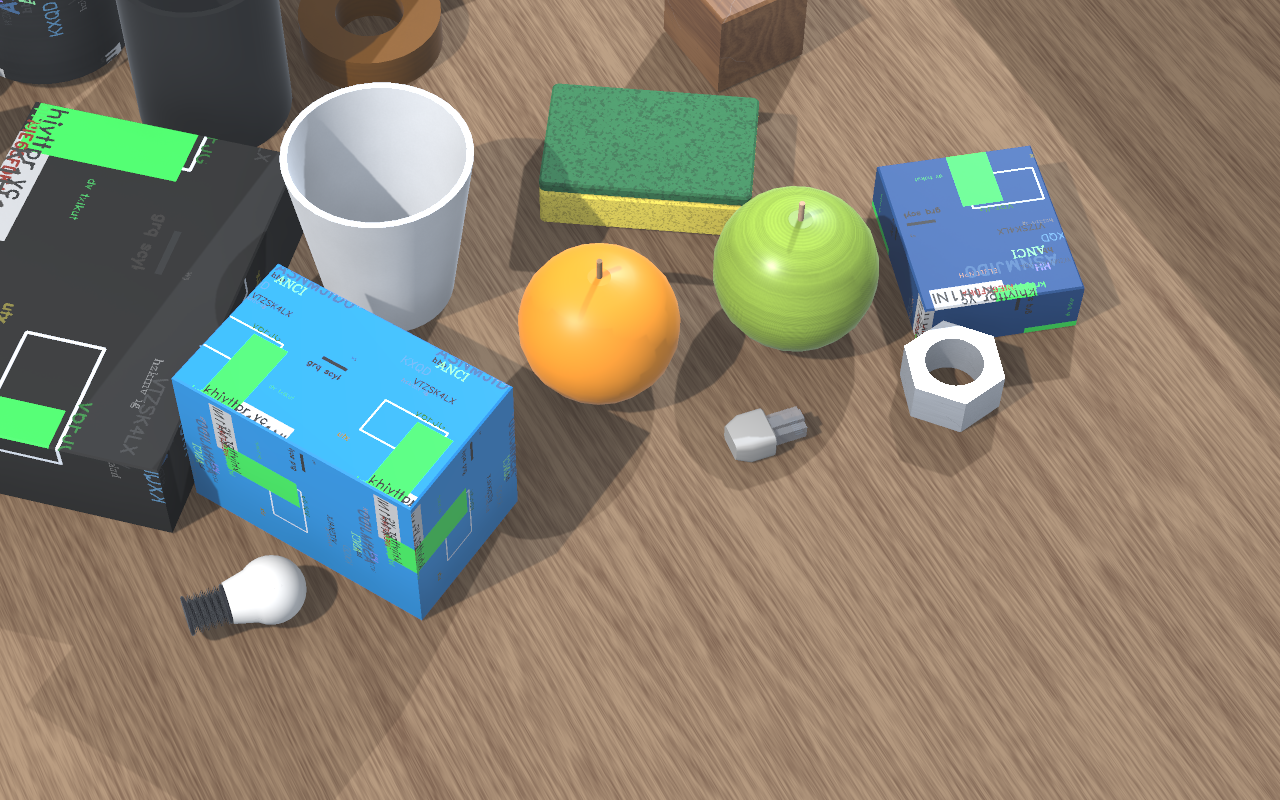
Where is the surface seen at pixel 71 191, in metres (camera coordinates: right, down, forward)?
(-0.243, -0.089, 1.096)

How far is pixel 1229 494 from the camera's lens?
3.500ft

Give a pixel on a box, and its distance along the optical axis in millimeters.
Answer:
(120,300), 1062 millimeters

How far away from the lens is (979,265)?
110.2 cm

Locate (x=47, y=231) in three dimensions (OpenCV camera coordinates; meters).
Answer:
(-0.250, -0.071, 1.083)

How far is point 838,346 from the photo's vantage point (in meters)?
1.11

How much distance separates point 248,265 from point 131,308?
0.170 feet

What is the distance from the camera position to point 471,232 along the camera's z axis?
3.754ft

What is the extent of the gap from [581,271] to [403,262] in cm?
7.4

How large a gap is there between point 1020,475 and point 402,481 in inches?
10.58

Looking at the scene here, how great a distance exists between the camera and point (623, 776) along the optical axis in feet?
3.23

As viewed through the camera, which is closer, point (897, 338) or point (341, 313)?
point (341, 313)

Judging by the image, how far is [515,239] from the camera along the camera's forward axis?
3.747ft

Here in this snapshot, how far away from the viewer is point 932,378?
3.525 feet

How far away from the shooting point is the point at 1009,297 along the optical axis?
3.583 feet

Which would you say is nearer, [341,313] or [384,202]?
[341,313]

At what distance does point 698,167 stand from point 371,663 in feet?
0.89

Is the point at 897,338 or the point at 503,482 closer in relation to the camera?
the point at 503,482
